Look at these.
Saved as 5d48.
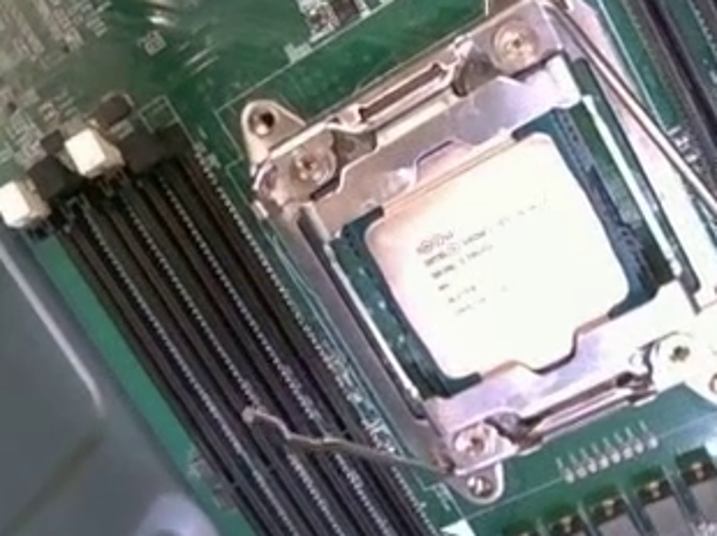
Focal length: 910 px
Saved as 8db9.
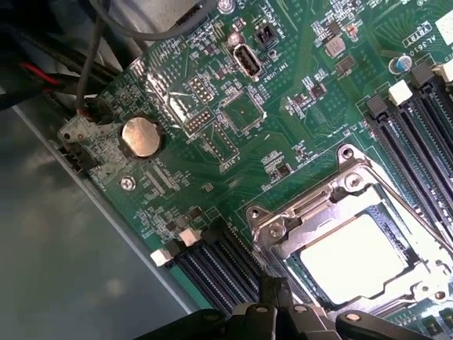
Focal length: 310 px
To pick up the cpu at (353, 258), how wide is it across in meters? 0.042 m
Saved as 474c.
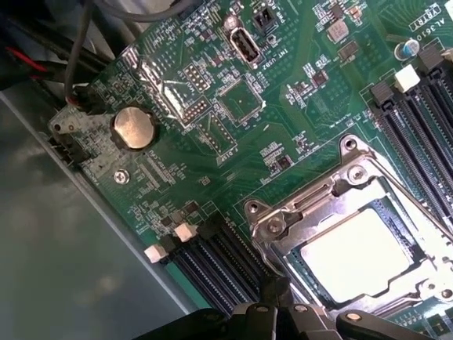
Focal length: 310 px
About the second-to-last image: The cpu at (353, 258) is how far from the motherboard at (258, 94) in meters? 0.095 m
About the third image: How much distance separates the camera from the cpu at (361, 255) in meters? 0.151 m
